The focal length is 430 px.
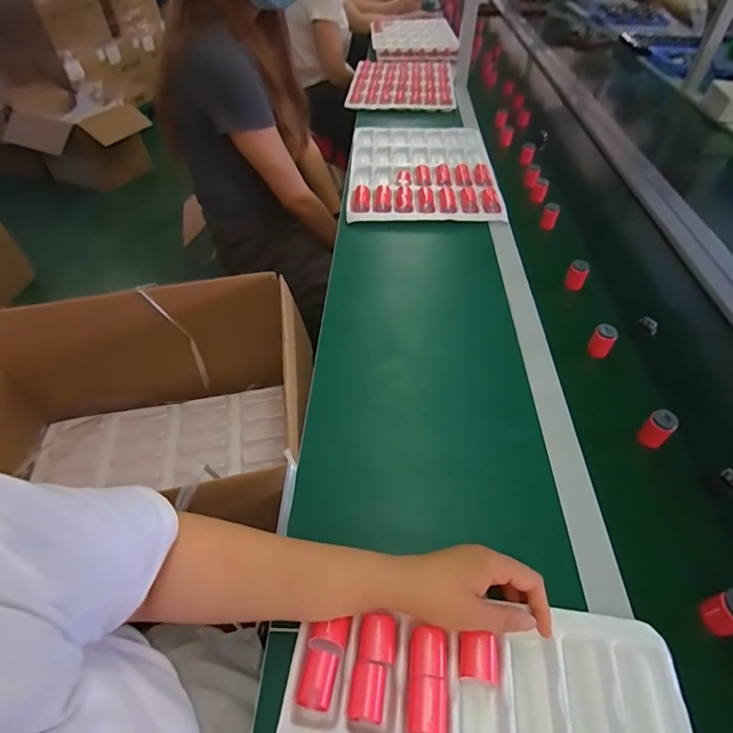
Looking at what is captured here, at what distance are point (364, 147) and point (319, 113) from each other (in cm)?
83.3

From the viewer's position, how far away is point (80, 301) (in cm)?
66.7

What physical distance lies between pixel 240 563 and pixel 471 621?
200mm

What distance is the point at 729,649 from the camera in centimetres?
88.2

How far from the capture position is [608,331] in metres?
0.605

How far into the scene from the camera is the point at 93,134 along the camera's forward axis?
2313mm

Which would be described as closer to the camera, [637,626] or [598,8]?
[637,626]

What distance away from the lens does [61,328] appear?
0.694 meters

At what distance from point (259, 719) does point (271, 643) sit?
0.055m

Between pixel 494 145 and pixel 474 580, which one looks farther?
pixel 494 145

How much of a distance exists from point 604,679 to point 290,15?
1.926 m

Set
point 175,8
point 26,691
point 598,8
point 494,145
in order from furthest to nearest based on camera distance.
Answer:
point 598,8 > point 494,145 > point 175,8 > point 26,691

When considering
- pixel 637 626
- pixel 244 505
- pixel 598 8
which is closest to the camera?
pixel 637 626

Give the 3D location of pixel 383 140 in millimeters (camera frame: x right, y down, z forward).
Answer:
(41, -554, 1077)

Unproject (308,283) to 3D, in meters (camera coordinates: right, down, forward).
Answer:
(-0.134, -0.192, 1.012)

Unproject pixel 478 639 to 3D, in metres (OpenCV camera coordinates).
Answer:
(0.094, 0.230, 0.352)

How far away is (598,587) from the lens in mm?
404

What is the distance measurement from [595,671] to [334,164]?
5.888 ft

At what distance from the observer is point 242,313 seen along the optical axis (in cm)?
78.7

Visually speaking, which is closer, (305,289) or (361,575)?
(361,575)

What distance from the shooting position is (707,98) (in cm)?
128.4

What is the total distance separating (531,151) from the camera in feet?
3.362

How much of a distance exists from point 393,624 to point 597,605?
19.3cm
